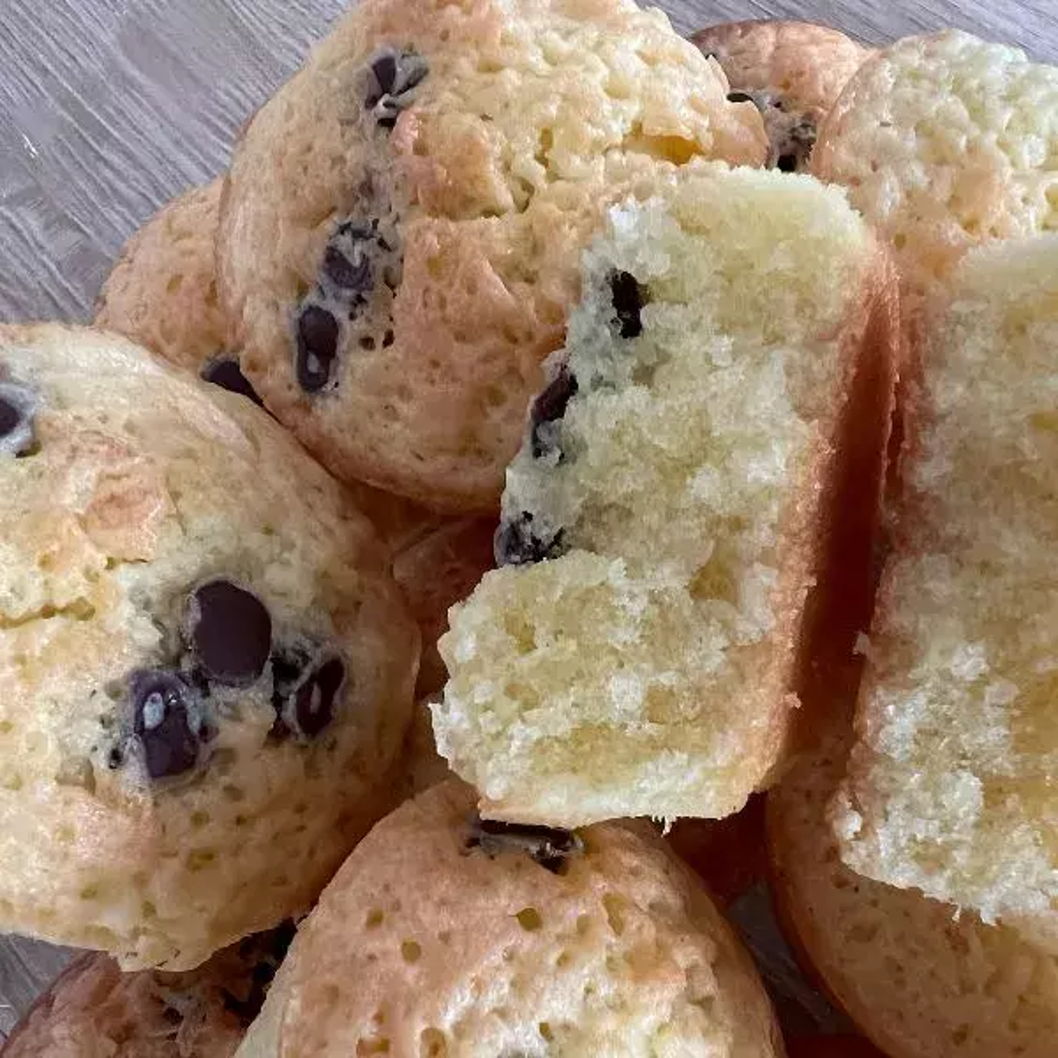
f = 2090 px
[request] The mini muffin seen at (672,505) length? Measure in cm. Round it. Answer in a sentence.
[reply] In real life, the mini muffin seen at (672,505) is about 5 centimetres long.
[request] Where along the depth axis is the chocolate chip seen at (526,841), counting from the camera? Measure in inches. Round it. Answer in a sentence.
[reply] The chocolate chip seen at (526,841) lies at roughly 7 inches from the camera.
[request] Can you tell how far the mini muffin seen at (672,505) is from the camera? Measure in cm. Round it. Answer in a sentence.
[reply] The mini muffin seen at (672,505) lies at roughly 16 centimetres from the camera.
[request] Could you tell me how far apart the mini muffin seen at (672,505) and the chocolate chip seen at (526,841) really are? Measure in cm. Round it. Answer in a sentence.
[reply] The straight-line distance between the mini muffin seen at (672,505) and the chocolate chip seen at (526,841) is 3 centimetres.
